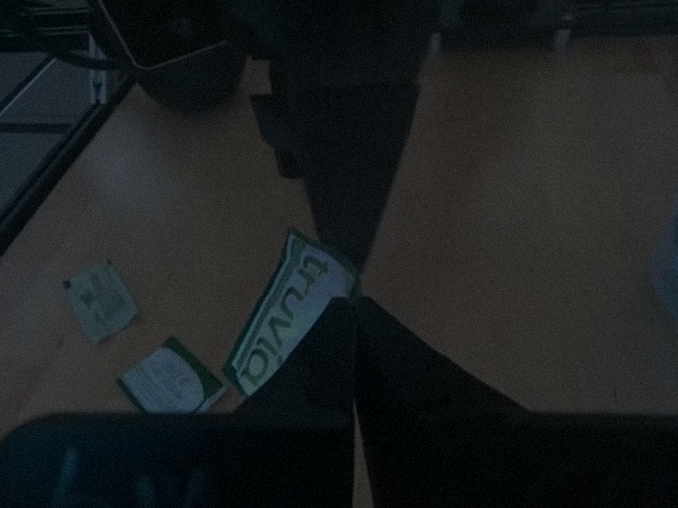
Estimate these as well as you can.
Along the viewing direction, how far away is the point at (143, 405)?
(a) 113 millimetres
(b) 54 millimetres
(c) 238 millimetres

c

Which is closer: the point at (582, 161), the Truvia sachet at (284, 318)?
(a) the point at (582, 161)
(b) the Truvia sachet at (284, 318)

b

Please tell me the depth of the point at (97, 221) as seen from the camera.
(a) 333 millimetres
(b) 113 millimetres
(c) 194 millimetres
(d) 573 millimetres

a

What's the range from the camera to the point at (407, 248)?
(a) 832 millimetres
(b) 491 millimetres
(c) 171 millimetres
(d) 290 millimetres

d

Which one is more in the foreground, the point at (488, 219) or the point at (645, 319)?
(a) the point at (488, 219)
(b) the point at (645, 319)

b

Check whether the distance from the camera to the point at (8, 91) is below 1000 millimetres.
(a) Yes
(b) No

b

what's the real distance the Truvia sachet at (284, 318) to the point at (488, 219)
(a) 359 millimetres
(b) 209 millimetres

b

